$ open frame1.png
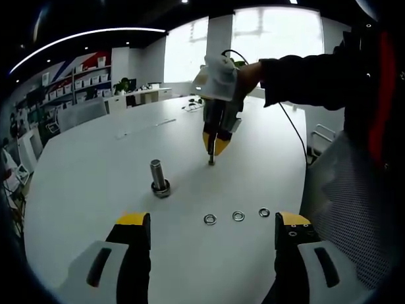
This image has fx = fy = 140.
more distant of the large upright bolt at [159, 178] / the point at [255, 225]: the large upright bolt at [159, 178]
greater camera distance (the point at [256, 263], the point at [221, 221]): the point at [221, 221]
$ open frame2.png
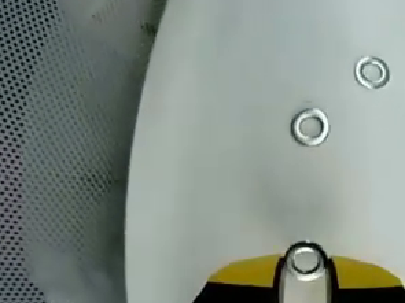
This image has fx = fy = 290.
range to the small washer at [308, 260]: 12 centimetres
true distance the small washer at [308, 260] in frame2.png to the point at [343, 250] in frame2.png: 2 centimetres
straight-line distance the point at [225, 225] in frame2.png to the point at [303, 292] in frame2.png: 5 centimetres
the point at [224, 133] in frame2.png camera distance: 15 centimetres
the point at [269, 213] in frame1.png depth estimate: 20 centimetres
